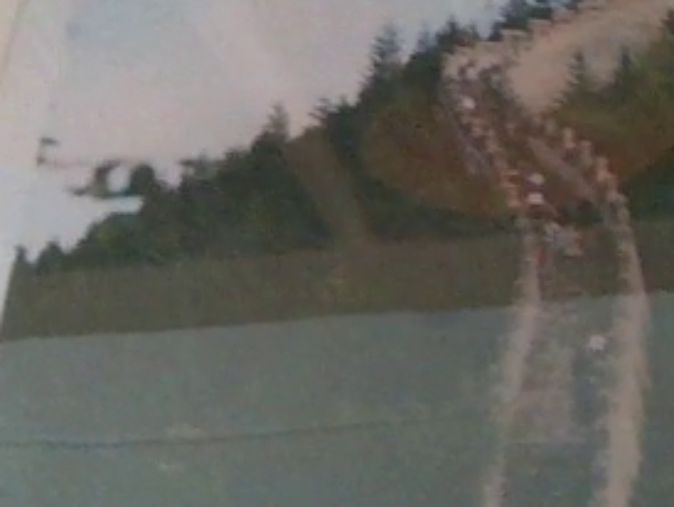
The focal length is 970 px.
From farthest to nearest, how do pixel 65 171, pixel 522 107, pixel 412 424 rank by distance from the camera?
pixel 65 171 > pixel 522 107 > pixel 412 424

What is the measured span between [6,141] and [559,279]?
14.1 cm

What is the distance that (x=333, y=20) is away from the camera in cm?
23.5

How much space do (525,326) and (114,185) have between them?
10.2cm

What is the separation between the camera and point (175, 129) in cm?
23.4

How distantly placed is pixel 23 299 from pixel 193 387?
4.9cm

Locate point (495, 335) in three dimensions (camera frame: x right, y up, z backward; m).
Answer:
(0.032, -0.016, -0.195)

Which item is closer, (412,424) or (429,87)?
(412,424)

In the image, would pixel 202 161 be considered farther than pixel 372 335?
Yes

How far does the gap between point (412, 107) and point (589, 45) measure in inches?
1.67

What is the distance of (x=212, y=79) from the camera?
9.33 inches

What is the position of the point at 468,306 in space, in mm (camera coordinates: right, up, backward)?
(27, -10, -199)

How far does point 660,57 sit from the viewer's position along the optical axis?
0.687 feet

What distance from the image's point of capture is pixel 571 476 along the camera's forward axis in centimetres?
18.1

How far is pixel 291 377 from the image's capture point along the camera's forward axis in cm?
20.2

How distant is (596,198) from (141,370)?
0.337ft

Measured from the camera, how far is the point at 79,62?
9.82 inches

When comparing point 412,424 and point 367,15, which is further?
point 367,15

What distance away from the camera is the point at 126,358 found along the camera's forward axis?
0.700 feet

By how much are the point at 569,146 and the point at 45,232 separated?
0.122 metres

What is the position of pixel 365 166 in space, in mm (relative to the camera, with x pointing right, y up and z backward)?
(6, 20, -217)

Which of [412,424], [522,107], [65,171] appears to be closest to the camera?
[412,424]

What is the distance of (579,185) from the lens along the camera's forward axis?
0.203 meters
